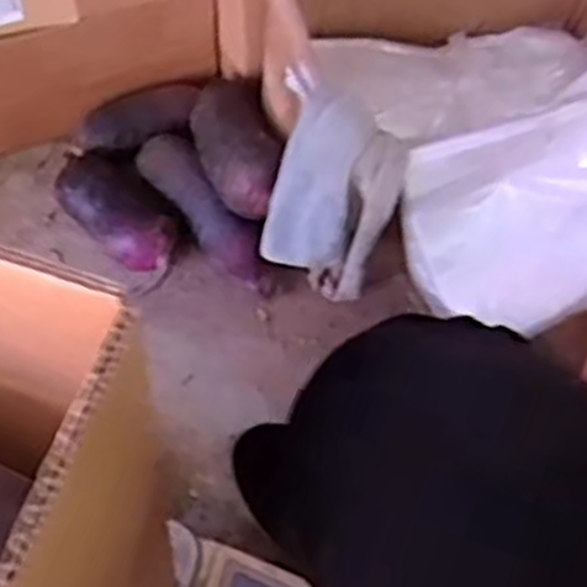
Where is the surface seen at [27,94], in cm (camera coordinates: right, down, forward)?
(-23.1, -17.3, 81.1)

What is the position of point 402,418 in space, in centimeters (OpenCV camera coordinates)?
(4.6, 5.2, 40.8)

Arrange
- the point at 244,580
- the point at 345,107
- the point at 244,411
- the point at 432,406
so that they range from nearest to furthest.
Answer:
the point at 432,406 < the point at 345,107 < the point at 244,580 < the point at 244,411

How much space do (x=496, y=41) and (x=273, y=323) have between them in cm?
31.8

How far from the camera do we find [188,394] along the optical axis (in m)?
0.796

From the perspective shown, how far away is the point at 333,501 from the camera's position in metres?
0.414

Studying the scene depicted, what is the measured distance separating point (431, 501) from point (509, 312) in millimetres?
256

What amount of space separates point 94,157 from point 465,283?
367mm

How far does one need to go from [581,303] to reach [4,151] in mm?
528

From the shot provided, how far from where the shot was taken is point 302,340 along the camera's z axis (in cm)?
81.9

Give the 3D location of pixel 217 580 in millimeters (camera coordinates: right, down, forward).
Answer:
(-52, 194, 675)

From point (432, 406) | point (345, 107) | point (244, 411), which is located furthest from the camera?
point (244, 411)

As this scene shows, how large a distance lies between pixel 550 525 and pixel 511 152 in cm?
30.6

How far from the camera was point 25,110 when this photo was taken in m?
0.828

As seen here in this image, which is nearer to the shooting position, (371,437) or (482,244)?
(371,437)

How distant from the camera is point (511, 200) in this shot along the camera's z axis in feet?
2.123

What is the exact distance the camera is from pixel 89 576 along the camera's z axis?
0.606 m

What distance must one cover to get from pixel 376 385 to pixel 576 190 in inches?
11.78

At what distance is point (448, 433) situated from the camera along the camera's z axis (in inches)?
16.02

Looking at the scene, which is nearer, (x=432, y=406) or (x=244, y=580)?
(x=432, y=406)

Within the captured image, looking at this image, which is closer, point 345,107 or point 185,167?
point 345,107

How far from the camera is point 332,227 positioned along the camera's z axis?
0.657 m

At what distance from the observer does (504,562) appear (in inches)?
16.08
